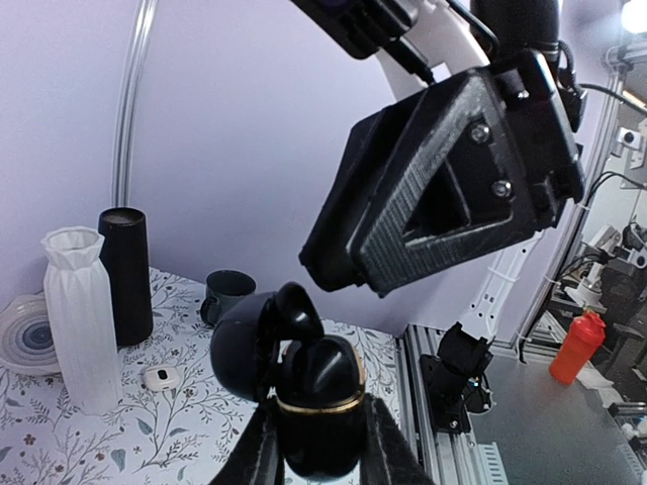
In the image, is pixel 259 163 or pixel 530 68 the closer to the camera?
pixel 530 68

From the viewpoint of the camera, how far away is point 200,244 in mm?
756

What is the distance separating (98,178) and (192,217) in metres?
0.239

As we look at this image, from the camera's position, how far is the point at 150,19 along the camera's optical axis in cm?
59.3

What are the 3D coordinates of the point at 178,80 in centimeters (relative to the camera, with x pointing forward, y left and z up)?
(64.0, 30.2, 33.5)

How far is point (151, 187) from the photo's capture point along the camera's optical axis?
72.8 centimetres

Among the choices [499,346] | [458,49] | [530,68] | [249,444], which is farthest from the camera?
[499,346]

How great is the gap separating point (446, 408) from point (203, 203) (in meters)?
0.629

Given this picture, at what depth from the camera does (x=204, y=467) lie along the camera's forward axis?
0.337m

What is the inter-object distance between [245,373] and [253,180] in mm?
641

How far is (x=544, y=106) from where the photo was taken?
10.1 centimetres

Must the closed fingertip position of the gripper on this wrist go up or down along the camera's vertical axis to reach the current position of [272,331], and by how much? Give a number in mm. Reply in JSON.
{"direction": "up", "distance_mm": 26}

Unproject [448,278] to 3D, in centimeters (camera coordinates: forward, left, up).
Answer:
(71.7, -28.0, -8.9)

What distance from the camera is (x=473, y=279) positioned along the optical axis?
710mm

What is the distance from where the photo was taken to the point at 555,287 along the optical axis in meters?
0.661

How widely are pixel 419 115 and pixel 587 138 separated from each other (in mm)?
731

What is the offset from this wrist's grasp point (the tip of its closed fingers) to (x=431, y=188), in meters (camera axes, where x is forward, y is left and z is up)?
(0.030, -0.041, 0.070)

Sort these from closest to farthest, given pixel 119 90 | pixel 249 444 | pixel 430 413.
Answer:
pixel 249 444
pixel 430 413
pixel 119 90

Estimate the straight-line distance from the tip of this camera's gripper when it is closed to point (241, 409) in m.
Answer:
0.411

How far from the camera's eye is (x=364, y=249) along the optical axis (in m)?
0.088

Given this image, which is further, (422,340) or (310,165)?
(422,340)

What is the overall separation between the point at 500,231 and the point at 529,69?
2.52 inches

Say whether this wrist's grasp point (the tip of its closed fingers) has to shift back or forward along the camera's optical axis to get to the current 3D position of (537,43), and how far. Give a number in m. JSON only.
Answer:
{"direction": "forward", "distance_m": 0.045}

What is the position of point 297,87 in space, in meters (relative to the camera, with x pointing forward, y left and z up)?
(0.622, 0.044, 0.290)

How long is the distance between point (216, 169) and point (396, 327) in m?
0.534

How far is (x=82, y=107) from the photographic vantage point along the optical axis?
53.2cm
